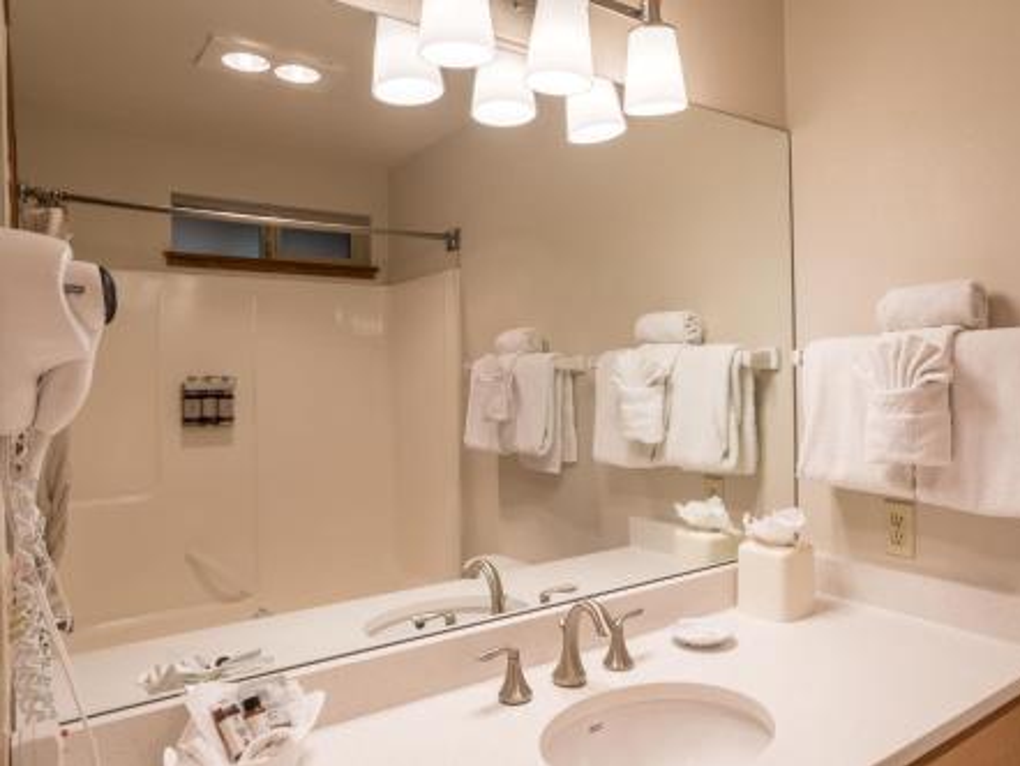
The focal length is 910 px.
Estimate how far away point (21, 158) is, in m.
1.13
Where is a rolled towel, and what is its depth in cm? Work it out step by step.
Location: (935, 305)
Edge pixels: (878, 310), (988, 303)
Apparent span = sqrt((988 - 878)^2 + (310 - 303)^2) = 110 px
Real span: about 18.7 cm
Depth = focal length * real span / apparent span = 910 * 18.7 / 110 = 154.7 cm
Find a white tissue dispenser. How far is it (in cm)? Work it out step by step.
Location: (776, 580)
Edge pixels: (737, 561), (813, 601)
Apparent span = sqrt((813 - 737)^2 + (601 - 561)^2) = 86 px
Real span: about 15.7 cm
Depth = focal length * real span / apparent span = 910 * 15.7 / 86 = 166.1 cm
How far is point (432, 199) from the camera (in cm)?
147.4
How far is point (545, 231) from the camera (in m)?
1.67
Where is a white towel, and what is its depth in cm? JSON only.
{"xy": [1011, 427], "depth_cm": 142.6}
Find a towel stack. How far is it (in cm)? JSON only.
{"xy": [945, 409], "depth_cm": 147.7}
